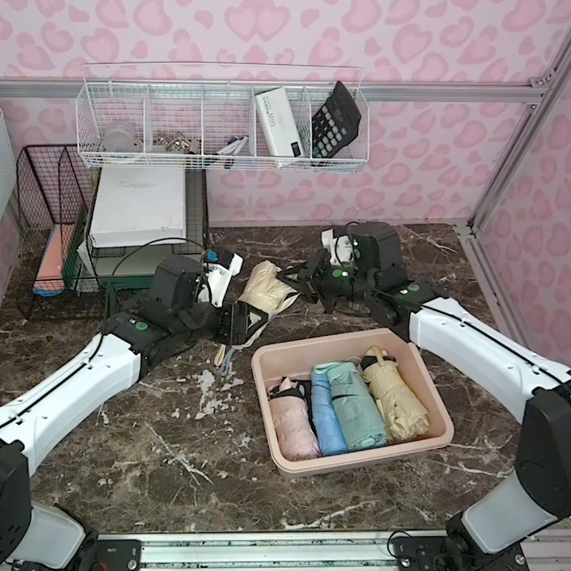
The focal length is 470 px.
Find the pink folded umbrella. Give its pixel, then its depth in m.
(297, 429), 0.816 m
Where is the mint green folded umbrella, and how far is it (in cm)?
(360, 424), 76.8 cm
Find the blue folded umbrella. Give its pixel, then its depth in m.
(331, 441), 0.793 m
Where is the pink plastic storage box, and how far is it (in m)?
(340, 398), 0.824 m
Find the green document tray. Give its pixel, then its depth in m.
(119, 268), 0.696 m
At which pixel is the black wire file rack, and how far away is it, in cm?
(71, 260), 107.6 cm
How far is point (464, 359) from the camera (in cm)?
55.5
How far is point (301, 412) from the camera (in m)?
0.843
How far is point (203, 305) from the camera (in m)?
0.718
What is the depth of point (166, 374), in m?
0.967
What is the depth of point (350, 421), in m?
0.783
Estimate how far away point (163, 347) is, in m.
0.610
